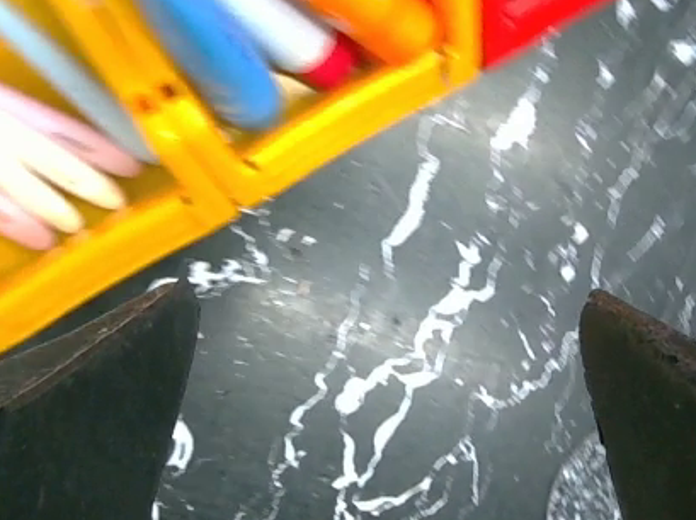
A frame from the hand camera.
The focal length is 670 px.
Question: Give the depth of the point at (635,408) relative to the camera.
Answer: About 11.1 cm

Question: From this vantage point, how far off is the point at (199,128)?
Answer: About 23.5 cm

Question: Would you say the point at (174,374) or the point at (448,2) is farther from the camera?
Answer: The point at (448,2)

Question: Give me the direct distance from the point at (635,408) to the point at (199,128).
Answer: About 17.4 cm

Question: Could you tell me how far apart the point at (390,502) and the point at (174,374) really are?
Answer: About 26.0 cm

